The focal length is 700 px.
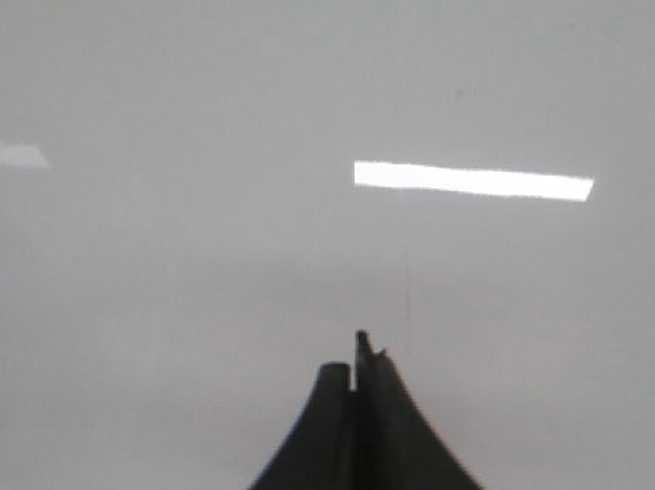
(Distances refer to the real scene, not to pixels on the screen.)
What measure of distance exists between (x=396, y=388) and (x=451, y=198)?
0.22 metres

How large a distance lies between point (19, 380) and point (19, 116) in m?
0.12

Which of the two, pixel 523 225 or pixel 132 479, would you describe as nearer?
pixel 523 225

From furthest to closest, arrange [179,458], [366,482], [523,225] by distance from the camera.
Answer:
[179,458] → [523,225] → [366,482]

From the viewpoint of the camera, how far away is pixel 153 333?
0.33 metres

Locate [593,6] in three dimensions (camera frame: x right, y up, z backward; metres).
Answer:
(0.116, 0.104, -0.300)

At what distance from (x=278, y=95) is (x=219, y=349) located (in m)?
0.12

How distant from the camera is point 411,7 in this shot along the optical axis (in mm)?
310

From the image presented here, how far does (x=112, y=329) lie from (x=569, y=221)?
214mm

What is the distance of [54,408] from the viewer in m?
0.34

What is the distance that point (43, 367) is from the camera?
33.8cm

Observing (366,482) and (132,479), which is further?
(132,479)

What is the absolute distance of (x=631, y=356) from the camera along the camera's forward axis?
0.990ft

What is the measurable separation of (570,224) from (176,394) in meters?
0.20

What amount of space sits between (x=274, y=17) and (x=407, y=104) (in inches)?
2.88

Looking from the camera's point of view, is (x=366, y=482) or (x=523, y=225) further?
(x=523, y=225)

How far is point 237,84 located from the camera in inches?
12.67

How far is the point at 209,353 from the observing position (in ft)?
1.07

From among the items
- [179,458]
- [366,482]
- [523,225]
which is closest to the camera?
[366,482]

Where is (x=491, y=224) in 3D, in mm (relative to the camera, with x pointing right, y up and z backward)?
(73, 9, -308)

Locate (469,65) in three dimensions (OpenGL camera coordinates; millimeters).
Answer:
(63, 80, -308)

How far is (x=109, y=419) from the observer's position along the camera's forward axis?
33.4 cm

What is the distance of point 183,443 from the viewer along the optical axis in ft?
1.08
